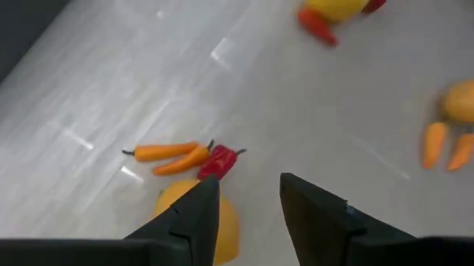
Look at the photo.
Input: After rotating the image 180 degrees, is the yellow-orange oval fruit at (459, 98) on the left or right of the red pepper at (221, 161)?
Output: Left
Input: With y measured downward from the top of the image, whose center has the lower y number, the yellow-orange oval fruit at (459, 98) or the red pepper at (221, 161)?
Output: The yellow-orange oval fruit
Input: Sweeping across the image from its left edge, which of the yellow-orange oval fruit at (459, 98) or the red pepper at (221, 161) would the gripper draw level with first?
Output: The red pepper
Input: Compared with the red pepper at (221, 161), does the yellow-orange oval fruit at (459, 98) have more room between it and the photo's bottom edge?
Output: Yes
